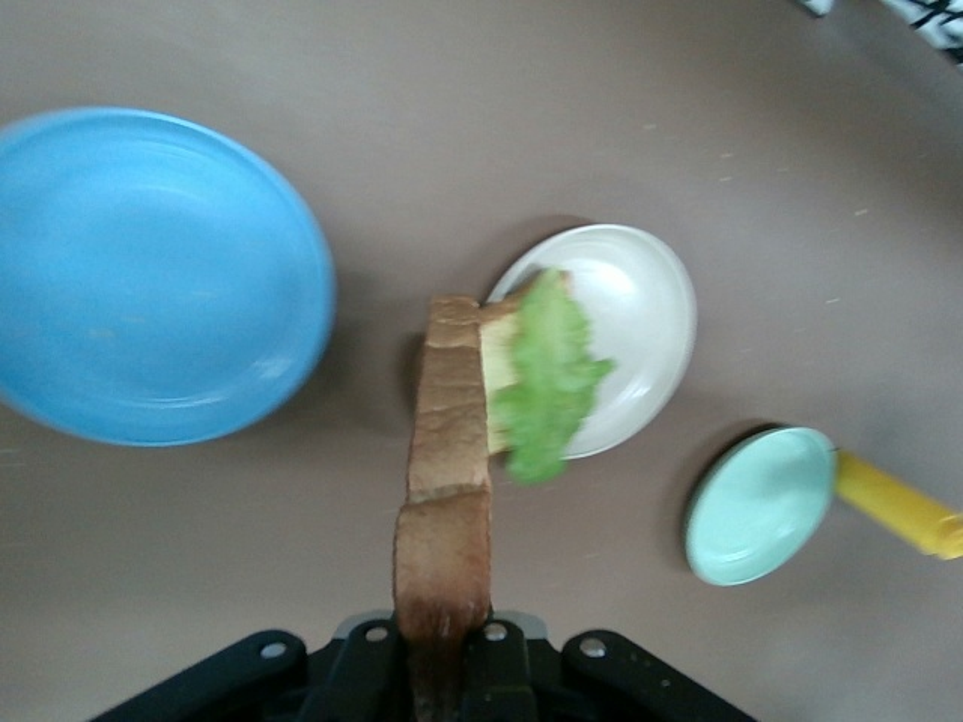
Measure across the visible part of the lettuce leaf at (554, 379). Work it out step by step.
Real size ≈ 14.6 cm
Edge pixels: (524, 483), (576, 303)
Apparent size = sqrt((576 - 524)^2 + (483 - 303)^2) = 187 px
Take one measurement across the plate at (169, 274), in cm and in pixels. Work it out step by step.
Real size ≈ 19.9 cm
Edge pixels: (167, 116), (167, 444)
Apparent size = 444 - 116 = 328 px
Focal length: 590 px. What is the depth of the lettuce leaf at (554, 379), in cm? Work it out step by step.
Depth = focal length * real size / apparent size = 590 * 14.6 / 187 = 46.1 cm
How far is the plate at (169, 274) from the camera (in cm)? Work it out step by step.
Depth = focal length * real size / apparent size = 590 * 19.9 / 328 = 35.8 cm
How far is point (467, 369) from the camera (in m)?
0.165
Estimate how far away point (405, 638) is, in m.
0.115
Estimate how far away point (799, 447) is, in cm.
63.0
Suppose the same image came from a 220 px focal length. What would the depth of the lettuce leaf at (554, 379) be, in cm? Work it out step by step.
Depth = focal length * real size / apparent size = 220 * 14.6 / 187 = 17.2 cm
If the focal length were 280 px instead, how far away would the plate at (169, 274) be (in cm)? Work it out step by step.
Depth = focal length * real size / apparent size = 280 * 19.9 / 328 = 17.0 cm
